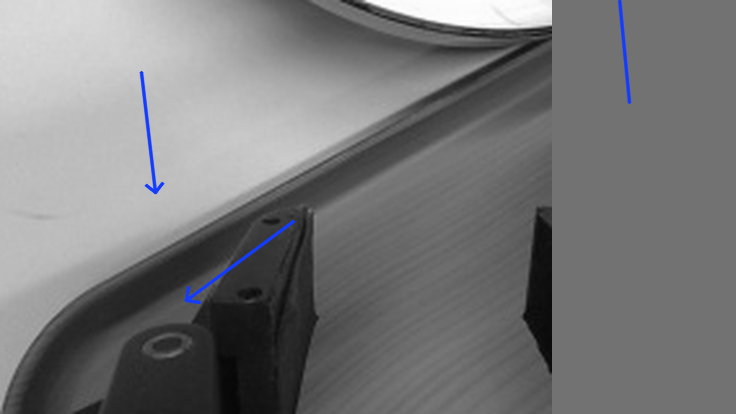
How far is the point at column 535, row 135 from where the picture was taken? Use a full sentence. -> The point at column 535, row 135 appears at a camera distance of 22.8 cm.
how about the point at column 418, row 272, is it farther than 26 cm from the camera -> No
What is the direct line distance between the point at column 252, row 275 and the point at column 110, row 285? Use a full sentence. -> distance from the point at column 252, row 275 to the point at column 110, row 285 is roughly 9.4 cm
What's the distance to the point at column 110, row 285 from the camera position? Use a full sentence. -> The image puts the point at column 110, row 285 at a depth of 16.6 cm.
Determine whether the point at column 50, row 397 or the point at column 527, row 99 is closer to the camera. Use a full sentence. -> Looking at the point at column 50, row 397 and the point at column 527, row 99, the camera sits closer to the point at column 50, row 397.
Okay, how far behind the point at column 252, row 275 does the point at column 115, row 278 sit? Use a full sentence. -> The point at column 115, row 278 is farther from the camera than the point at column 252, row 275 by 8.4 cm.
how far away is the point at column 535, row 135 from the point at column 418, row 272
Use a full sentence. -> A straight line from the point at column 418, row 272 to the point at column 535, row 135 would be 8.6 cm long.
